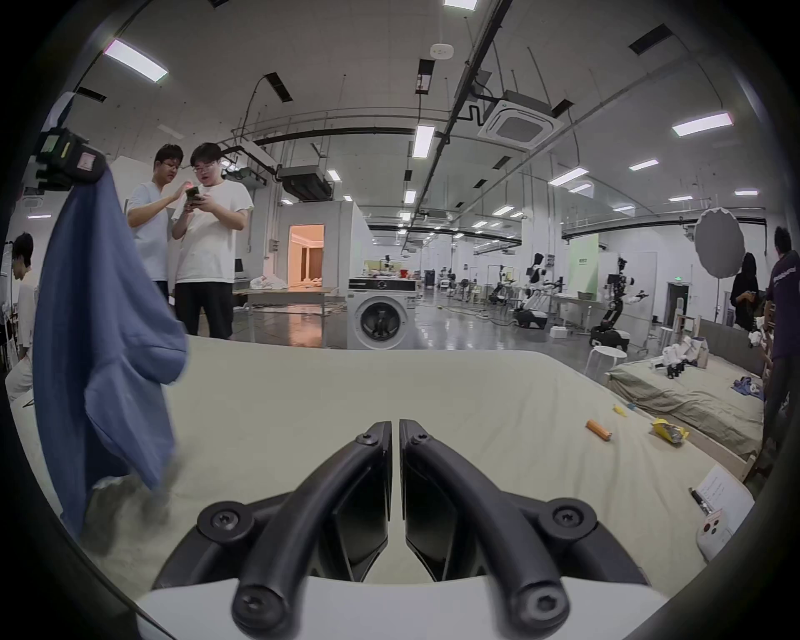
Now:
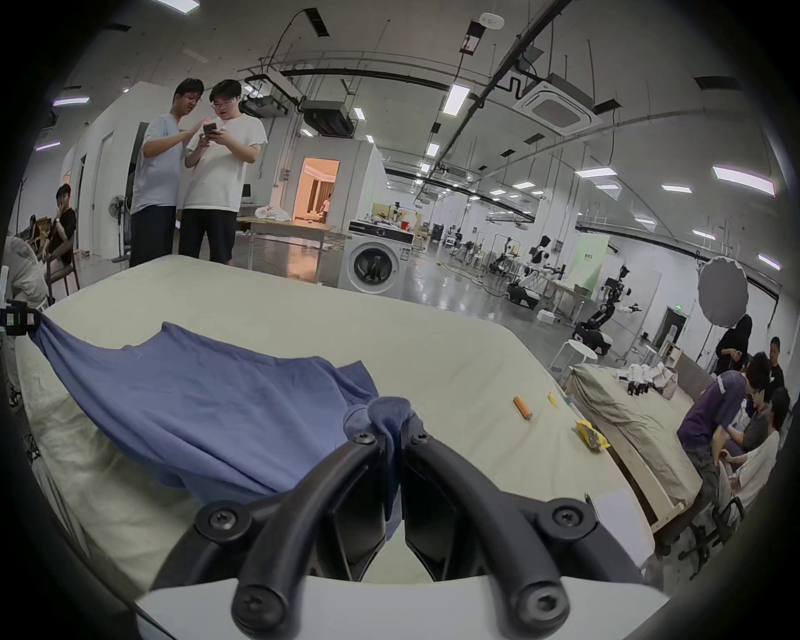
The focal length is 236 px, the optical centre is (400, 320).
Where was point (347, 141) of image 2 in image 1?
[328, 204]
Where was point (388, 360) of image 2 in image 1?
[440, 421]
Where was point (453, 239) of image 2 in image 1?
[447, 281]
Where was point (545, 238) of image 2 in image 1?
[538, 255]
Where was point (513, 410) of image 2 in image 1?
[591, 436]
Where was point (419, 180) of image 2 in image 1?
[402, 230]
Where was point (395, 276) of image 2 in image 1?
[405, 327]
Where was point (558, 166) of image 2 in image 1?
[530, 182]
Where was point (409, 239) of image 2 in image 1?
[412, 286]
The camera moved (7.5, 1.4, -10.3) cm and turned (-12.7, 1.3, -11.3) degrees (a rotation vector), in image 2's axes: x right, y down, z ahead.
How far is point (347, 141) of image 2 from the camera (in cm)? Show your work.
Same point in image 1: (328, 204)
Lens distortion: too large to triangulate
Depth by eye ≈ 529.1 cm
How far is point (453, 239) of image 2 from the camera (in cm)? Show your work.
Same point in image 1: (447, 281)
Lens distortion: small
Corrected for the turn = (447, 281) rotated by (12.7, -1.3, 11.3) degrees = (457, 235)
Disparity in x = 457 - 453 = 4 px, too small to triangulate
Depth by eye ≈ 700.4 cm
